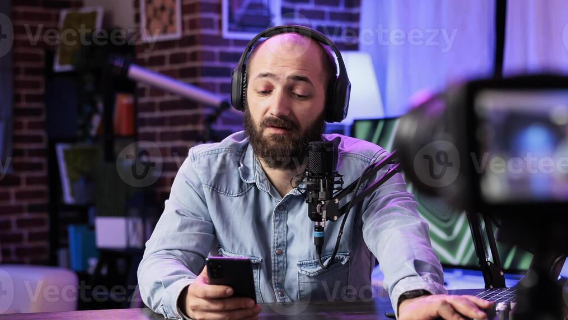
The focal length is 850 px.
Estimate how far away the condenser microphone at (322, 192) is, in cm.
150.8
